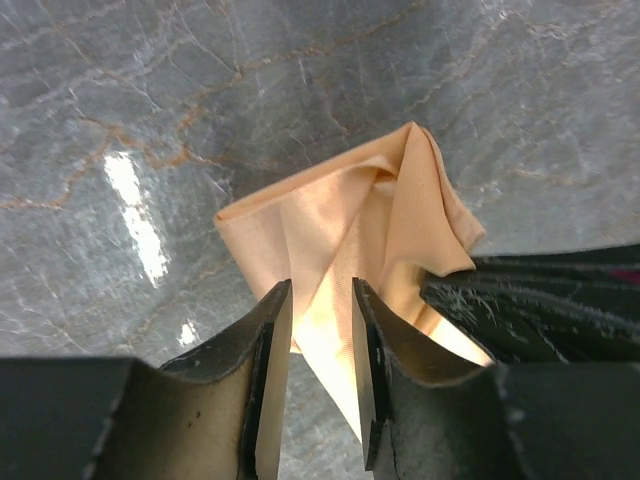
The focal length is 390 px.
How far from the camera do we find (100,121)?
0.146 m

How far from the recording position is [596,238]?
0.744 ft

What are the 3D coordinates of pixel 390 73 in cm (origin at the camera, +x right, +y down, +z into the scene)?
(2.8, -7.2, 16.8)

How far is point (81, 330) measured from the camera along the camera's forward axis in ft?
0.553

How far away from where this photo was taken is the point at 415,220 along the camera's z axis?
133 millimetres

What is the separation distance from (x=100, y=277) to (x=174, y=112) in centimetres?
7.6

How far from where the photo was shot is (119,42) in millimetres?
140

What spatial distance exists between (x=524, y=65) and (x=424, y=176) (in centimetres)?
9.3

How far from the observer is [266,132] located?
16.3 cm

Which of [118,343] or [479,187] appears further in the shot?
[479,187]

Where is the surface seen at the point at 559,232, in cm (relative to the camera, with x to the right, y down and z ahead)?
(13.1, -0.5, 21.8)

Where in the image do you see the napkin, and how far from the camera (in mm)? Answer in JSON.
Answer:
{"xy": [340, 221], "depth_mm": 157}

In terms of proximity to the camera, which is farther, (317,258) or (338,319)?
(338,319)

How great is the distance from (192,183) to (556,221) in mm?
191

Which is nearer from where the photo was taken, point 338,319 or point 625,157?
point 338,319

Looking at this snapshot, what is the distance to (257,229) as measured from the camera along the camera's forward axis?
0.156 metres

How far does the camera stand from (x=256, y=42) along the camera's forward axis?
15.1cm

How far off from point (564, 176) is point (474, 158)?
0.190 ft
